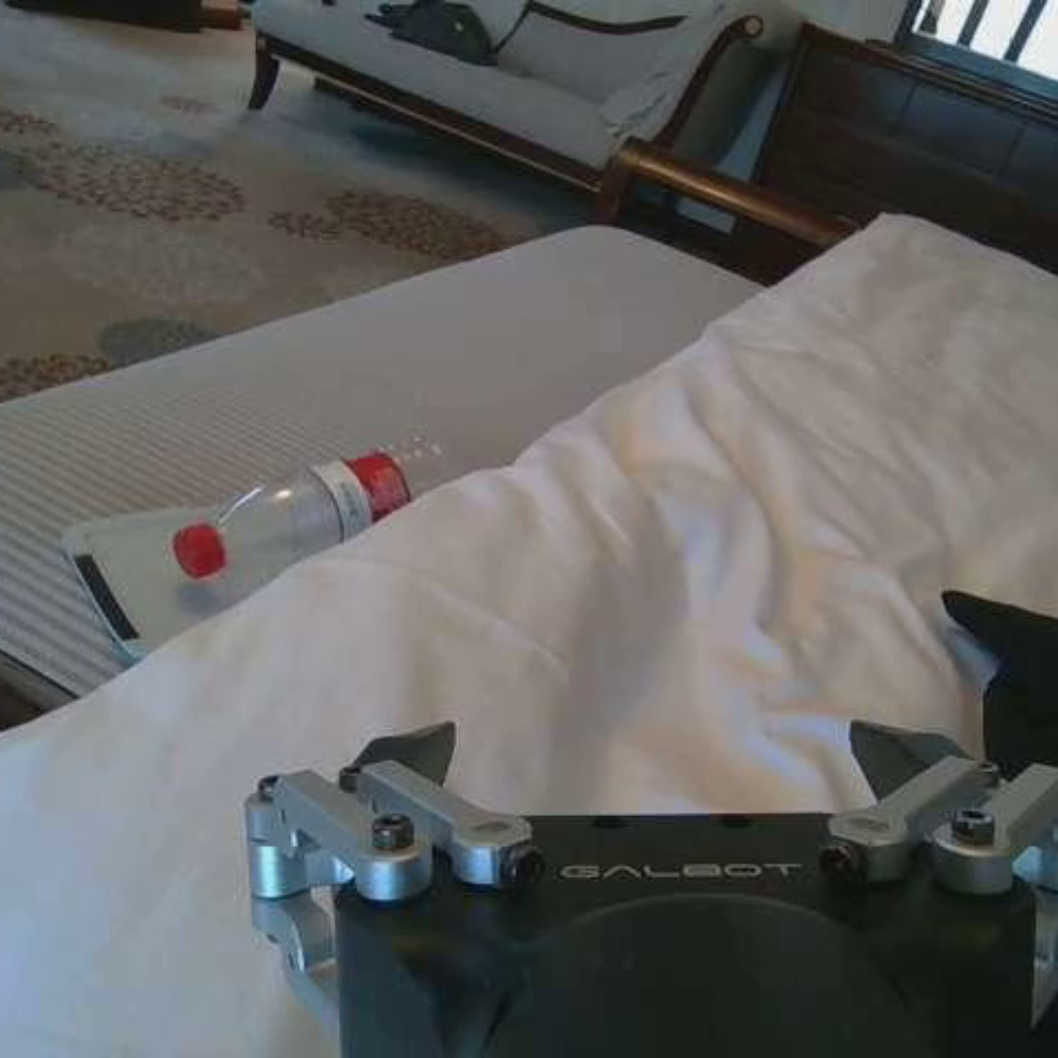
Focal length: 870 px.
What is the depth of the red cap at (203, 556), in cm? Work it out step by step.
Actual size ≈ 3.3 cm
Opposite edges: (188, 525), (212, 575)
Size in pixels = √((212 - 188)² + (575 - 525)²) = 55 px
Depth = focal length · actual size / size in pixels = 870 · 3.3 / 55 = 52.2 cm
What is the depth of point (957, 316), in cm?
99.5
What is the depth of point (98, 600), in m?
0.503
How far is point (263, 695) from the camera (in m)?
0.257
